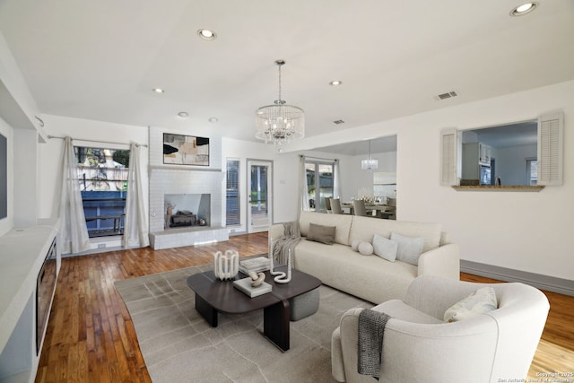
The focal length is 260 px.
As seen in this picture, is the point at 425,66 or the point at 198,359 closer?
the point at 198,359

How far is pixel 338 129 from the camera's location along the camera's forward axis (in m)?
6.00

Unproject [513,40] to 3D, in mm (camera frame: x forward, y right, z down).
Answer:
(2611, 2275, -1514)

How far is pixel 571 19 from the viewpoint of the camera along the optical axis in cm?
229

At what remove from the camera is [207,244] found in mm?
5953

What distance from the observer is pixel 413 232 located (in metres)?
3.08

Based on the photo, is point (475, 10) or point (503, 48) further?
point (503, 48)

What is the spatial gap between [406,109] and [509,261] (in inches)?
109

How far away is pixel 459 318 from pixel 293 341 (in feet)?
4.56

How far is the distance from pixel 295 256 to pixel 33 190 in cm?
353

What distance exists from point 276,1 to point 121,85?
2.87m

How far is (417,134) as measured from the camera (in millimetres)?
4648

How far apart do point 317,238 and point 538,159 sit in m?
3.15

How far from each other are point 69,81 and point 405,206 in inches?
220

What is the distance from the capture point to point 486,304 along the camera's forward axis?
4.35ft

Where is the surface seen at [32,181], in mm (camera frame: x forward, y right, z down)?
(3354, -3281, -127)

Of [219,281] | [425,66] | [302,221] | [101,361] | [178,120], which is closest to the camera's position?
[101,361]

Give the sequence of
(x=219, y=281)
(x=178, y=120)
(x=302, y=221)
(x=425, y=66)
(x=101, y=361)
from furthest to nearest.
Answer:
1. (x=178, y=120)
2. (x=302, y=221)
3. (x=425, y=66)
4. (x=219, y=281)
5. (x=101, y=361)

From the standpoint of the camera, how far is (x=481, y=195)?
3941 millimetres

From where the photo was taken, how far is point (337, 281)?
3162mm

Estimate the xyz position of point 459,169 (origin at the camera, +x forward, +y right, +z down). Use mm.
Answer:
(4277, 2841, -354)

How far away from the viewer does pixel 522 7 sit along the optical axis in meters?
2.16

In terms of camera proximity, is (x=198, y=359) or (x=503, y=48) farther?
(x=503, y=48)
